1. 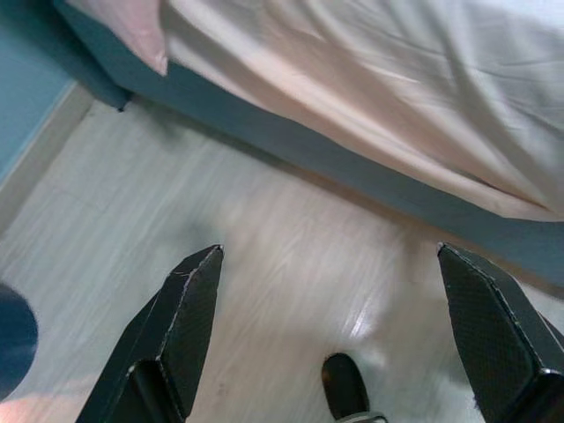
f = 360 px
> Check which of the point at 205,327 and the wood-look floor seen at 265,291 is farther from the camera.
The wood-look floor seen at 265,291.
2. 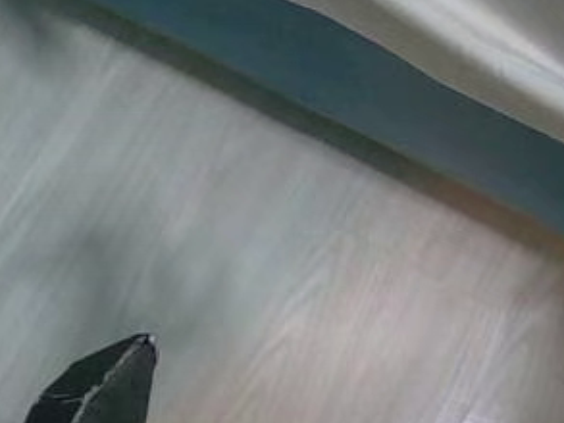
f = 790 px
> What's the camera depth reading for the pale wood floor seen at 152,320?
Approx. 68.4 cm.
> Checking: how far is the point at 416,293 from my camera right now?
Approx. 67.4 cm.
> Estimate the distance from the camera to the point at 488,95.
Approx. 39.2 cm.
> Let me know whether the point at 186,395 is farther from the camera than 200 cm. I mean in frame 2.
No.
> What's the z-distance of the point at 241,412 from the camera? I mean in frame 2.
Approx. 66.0 cm.
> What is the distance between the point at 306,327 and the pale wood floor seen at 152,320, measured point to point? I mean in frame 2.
Approx. 13.7 cm.
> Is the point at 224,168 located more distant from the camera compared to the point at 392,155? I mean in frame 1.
Yes.
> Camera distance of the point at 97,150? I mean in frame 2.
Approx. 72.7 cm.
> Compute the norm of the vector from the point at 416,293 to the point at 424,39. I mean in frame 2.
Approx. 34.8 cm.
